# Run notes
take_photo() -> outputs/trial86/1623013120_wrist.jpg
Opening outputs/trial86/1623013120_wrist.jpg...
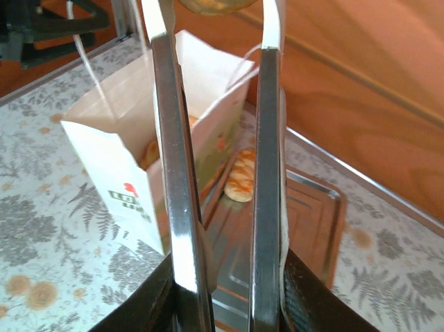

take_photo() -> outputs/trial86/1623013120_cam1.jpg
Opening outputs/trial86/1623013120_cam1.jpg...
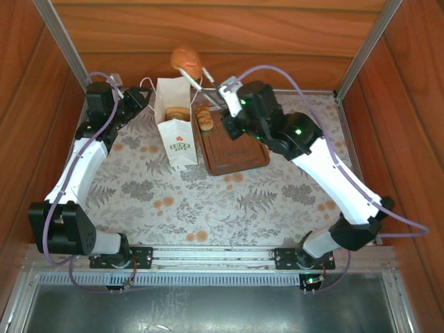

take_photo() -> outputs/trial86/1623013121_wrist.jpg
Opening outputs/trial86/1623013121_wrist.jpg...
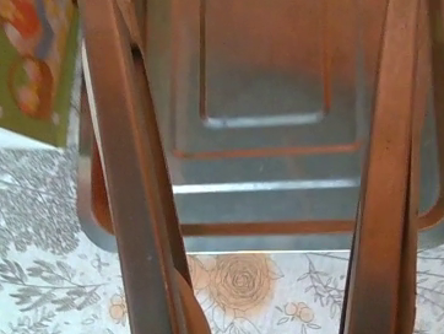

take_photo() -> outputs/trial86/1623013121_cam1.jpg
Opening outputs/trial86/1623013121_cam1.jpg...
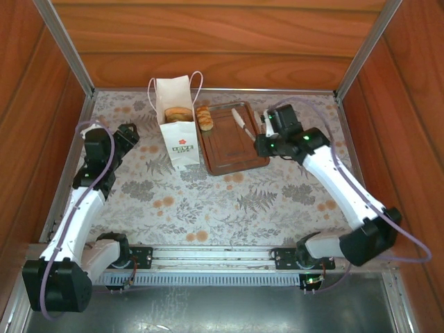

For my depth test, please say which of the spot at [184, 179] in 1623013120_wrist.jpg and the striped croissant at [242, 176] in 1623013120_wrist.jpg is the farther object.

Seen from the camera, of the spot at [184, 179] in 1623013120_wrist.jpg and the striped croissant at [242, 176] in 1623013120_wrist.jpg the further one is the striped croissant at [242, 176] in 1623013120_wrist.jpg.

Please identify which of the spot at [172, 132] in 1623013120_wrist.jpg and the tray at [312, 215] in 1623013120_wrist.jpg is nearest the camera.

Of the spot at [172, 132] in 1623013120_wrist.jpg and the tray at [312, 215] in 1623013120_wrist.jpg, the camera is closer to the spot at [172, 132] in 1623013120_wrist.jpg.

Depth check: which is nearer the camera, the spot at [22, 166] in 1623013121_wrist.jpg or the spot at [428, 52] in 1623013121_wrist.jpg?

Of the spot at [22, 166] in 1623013121_wrist.jpg and the spot at [428, 52] in 1623013121_wrist.jpg, the one in front from the camera's view is the spot at [428, 52] in 1623013121_wrist.jpg.

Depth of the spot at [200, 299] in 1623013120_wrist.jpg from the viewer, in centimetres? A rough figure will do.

The camera is separated from the spot at [200, 299] in 1623013120_wrist.jpg by 7 centimeters.

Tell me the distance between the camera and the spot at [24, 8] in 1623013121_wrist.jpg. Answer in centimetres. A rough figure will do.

Seen from the camera, the spot at [24, 8] in 1623013121_wrist.jpg lies at a depth of 32 centimeters.

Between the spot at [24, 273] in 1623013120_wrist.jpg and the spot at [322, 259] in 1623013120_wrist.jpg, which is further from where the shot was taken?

Of the spot at [322, 259] in 1623013120_wrist.jpg and the spot at [24, 273] in 1623013120_wrist.jpg, the camera is farther from the spot at [322, 259] in 1623013120_wrist.jpg.

